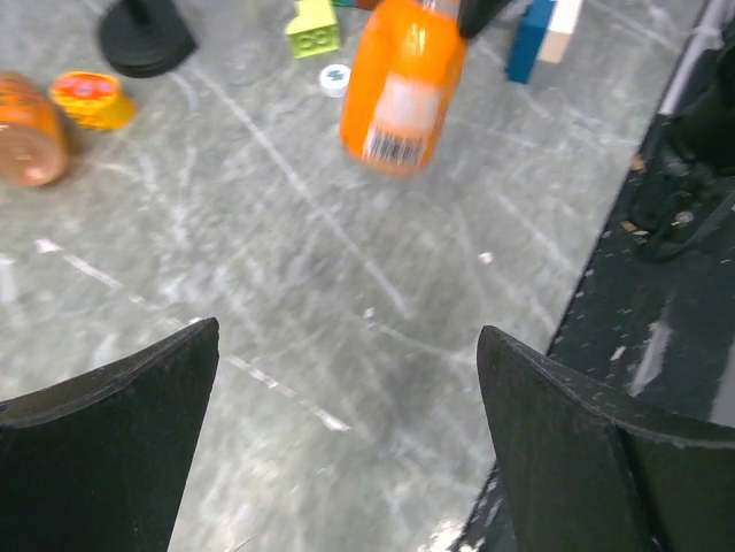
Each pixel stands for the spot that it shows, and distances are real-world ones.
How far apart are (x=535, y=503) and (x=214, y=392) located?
0.297 meters

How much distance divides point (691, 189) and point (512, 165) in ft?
0.468

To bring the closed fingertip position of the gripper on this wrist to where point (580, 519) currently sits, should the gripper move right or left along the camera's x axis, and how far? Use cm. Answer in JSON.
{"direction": "right", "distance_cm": 4.3}

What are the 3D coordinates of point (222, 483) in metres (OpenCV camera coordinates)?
(-0.105, 0.149, 0.326)

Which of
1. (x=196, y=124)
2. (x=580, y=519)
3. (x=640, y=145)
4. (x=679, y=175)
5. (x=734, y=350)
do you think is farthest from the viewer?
(x=196, y=124)

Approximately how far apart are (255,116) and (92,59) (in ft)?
0.651

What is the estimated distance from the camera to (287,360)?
1.153 ft

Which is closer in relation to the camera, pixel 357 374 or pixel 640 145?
pixel 357 374

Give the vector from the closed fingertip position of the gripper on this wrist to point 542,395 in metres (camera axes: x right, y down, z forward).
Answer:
(0.042, 0.006, -0.057)

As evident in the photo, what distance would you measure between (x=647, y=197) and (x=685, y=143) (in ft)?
0.185

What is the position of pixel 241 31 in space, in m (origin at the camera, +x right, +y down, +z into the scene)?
(-0.129, -0.257, 0.464)

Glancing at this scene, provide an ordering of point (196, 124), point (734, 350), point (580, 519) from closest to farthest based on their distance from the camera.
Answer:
1. point (580, 519)
2. point (734, 350)
3. point (196, 124)

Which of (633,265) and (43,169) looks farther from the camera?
(43,169)

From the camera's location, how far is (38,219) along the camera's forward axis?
407mm

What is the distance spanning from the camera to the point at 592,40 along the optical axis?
433 mm

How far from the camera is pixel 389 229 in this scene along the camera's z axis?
15.02 inches

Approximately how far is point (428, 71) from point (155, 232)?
0.279m

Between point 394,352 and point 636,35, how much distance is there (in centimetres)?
38.9

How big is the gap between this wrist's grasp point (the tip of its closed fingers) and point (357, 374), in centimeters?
20.3

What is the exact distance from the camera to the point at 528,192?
384 millimetres

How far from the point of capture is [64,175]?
0.420 metres

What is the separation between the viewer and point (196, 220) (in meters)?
0.396

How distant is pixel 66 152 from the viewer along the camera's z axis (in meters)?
0.428

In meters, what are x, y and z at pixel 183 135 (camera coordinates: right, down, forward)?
(-0.174, -0.137, 0.426)

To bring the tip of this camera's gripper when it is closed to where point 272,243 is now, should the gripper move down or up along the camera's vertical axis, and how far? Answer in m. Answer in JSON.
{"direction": "up", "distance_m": 0.048}

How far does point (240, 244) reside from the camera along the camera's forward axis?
38.6 cm

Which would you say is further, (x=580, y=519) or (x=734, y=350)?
(x=734, y=350)
